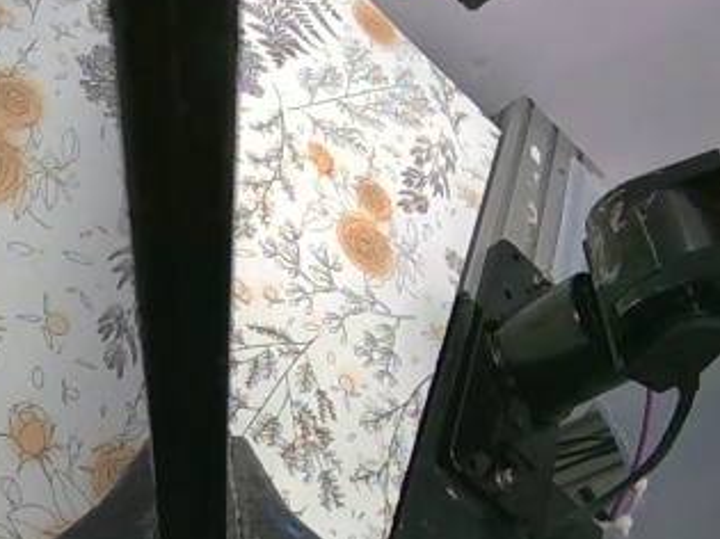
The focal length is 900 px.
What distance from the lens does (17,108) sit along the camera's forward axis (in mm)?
368

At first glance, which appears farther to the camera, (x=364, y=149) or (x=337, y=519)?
(x=364, y=149)

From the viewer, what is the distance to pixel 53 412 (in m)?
0.30

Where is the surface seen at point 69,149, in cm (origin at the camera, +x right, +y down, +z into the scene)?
(-12.4, -5.2, 37.6)

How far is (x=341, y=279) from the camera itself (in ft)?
1.52

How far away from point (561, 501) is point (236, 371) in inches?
8.14

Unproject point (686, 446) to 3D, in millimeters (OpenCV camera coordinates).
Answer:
(217, 120, 637)

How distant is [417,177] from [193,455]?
51.2cm

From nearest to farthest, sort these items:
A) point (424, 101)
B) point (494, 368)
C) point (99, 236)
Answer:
point (99, 236)
point (494, 368)
point (424, 101)

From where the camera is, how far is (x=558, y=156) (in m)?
0.74

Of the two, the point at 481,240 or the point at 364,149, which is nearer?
the point at 364,149

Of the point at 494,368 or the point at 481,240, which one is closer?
the point at 494,368

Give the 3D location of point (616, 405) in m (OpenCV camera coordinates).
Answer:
(0.160, 0.087, 0.596)

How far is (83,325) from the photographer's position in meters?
0.33

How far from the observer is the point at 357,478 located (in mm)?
395

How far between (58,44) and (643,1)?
442 millimetres

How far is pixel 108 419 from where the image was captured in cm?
31.9

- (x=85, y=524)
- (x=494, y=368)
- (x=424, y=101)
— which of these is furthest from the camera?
(x=424, y=101)

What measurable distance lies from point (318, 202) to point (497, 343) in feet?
0.41

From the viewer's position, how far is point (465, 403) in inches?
18.47

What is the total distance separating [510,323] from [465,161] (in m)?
0.16

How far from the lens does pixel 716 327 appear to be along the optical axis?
1.375ft

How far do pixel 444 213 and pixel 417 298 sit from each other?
0.09 metres
